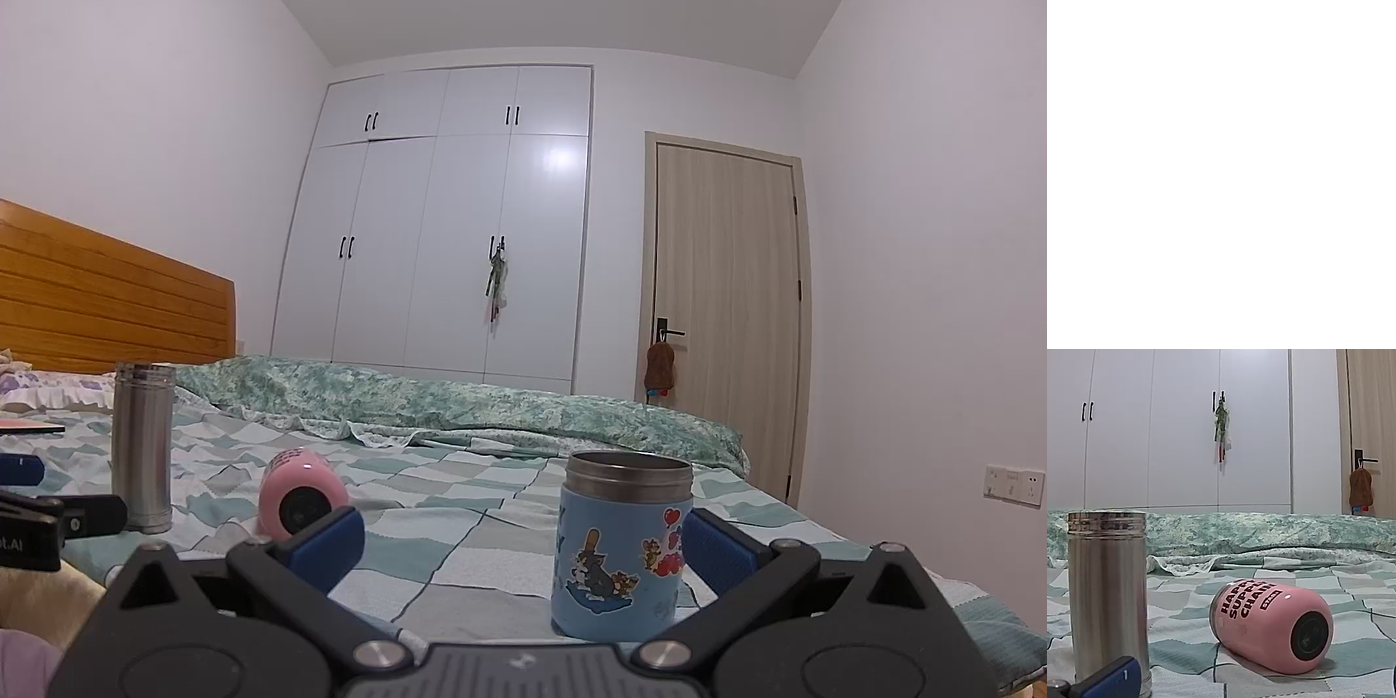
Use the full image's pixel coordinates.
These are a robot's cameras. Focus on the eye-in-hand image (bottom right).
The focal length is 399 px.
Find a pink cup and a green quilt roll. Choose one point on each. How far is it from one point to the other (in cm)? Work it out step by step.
Pink cup: pixel (1270, 627), depth: about 32.8 cm
Green quilt roll: pixel (1297, 530), depth: about 114.9 cm
Difference in the image plane: about 16.0 cm
Depth difference = 114.9 - 32.8 = 82.1 cm
Distance = sqrt(difference in the image plane^2 + depth difference^2) = sqrt(16.0^2 + 82.1^2) = 83.6 cm
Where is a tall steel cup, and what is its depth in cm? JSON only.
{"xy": [1108, 603], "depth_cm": 25.9}
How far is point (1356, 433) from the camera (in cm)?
226.8
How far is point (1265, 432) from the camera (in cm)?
224.7
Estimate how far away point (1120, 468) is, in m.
2.230
